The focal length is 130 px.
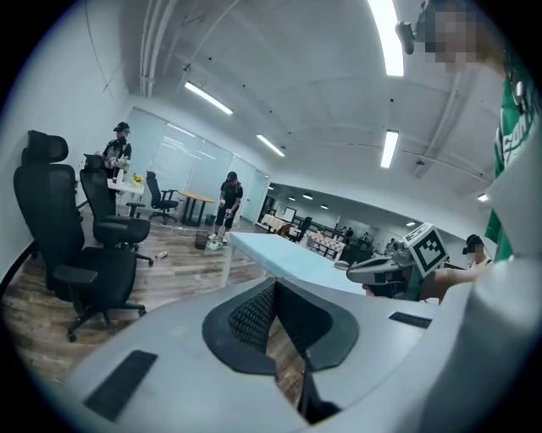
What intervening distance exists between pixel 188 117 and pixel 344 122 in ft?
12.981

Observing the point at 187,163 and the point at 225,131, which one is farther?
the point at 225,131

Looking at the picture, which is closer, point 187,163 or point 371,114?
point 371,114

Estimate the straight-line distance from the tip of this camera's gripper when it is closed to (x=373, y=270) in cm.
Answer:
20.2

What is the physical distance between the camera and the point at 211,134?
312.3 cm

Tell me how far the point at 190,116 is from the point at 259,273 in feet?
13.491

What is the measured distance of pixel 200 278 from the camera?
132.0 centimetres

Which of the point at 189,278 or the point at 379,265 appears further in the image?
the point at 189,278

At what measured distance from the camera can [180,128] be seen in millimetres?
2456

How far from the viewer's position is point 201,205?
134.82 inches

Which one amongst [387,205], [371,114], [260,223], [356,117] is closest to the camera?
[371,114]

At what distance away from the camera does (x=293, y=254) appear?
3.811 ft

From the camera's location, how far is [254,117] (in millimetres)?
3260

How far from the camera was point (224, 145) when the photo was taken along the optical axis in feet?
11.621

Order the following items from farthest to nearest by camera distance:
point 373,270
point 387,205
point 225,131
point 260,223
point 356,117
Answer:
point 260,223, point 225,131, point 387,205, point 356,117, point 373,270

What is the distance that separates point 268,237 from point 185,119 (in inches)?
144.51

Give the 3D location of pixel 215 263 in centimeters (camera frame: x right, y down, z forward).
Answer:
(-88.5, 72.1, 177.5)

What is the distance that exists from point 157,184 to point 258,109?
328.7 centimetres

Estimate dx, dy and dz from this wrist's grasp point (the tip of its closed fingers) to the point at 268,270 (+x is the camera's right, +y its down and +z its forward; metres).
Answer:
(-0.044, 0.329, 0.749)

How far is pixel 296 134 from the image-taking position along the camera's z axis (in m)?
3.848

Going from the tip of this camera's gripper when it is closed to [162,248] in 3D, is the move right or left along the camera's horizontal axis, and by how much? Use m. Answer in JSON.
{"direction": "left", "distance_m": 1.640}

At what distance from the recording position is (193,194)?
115.71 inches

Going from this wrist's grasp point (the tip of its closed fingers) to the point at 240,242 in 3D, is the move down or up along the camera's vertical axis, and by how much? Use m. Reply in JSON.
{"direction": "down", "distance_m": 0.172}

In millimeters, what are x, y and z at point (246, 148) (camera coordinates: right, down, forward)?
(-958, -2387, 4153)

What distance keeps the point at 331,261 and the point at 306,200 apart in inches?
175.81

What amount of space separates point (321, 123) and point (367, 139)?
129.9 centimetres

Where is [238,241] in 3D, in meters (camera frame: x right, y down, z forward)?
(-0.308, 0.221, 1.073)
